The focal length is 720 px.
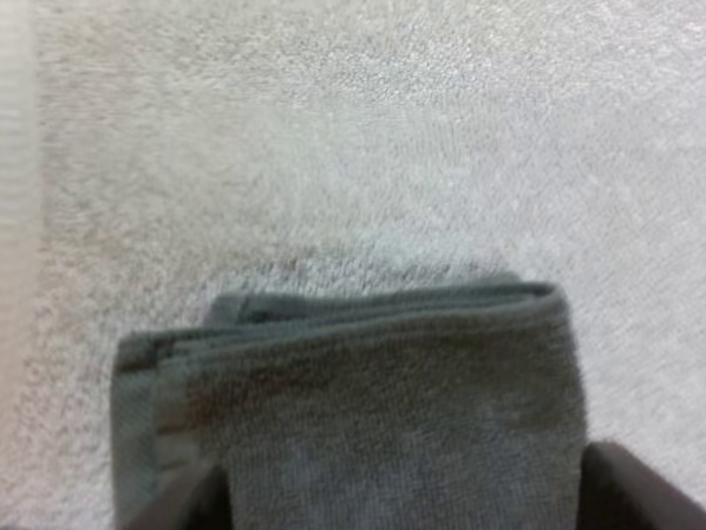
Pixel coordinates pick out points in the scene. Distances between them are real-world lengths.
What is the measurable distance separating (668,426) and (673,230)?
61 millimetres

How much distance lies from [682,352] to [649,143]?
67mm

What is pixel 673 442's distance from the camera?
0.214 m

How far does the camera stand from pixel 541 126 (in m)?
0.232

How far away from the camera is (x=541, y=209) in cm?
22.8

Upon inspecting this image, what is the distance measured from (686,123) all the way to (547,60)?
5.0 centimetres

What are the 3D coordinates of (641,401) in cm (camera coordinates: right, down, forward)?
(8.7, 4.1, 21.6)

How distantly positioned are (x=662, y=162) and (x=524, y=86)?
5.0cm

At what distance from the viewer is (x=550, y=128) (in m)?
0.232

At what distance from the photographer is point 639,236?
22.6cm

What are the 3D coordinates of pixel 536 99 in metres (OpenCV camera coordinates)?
(0.059, -0.053, 0.232)

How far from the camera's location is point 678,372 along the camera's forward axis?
218 millimetres

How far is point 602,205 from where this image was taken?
0.228 metres

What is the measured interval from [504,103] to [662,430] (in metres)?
0.113

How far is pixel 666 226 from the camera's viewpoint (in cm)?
22.6

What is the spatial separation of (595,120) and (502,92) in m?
0.031

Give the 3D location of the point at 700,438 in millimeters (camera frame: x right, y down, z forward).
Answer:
(104, 52, 214)

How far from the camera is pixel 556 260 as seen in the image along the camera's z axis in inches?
8.84
